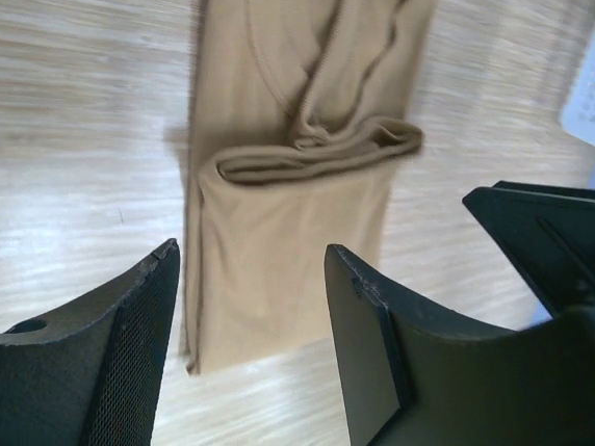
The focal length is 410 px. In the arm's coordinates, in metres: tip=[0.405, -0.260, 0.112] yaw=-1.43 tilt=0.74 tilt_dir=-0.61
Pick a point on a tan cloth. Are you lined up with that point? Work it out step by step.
Tan cloth: pixel (315, 29)
Going straight down, the gripper lands at: (162, 178)
Gap right in the image ≈ 0.100 m
Gap up in the image ≈ 0.079 m
Image right, in the arm's axes = (cos(yaw), sin(yaw)) = (cos(-1.43), sin(-1.43)) = (0.140, -0.990)
Image up, in the arm's axes = (-sin(yaw), cos(yaw)) = (0.990, 0.140)
Move = gap right · image right + gap up · image up = 0.100 · (0.140, -0.990) + 0.079 · (0.990, 0.140) = (0.092, -0.088) m
New position = tip + move = (0.405, -0.260) + (0.092, -0.088) = (0.497, -0.348) m
Length of the move = √(0.092² + (-0.088)²) = 0.127 m
Lined up (within 0.02 m)? 0.127 ≥ 0.02, so no
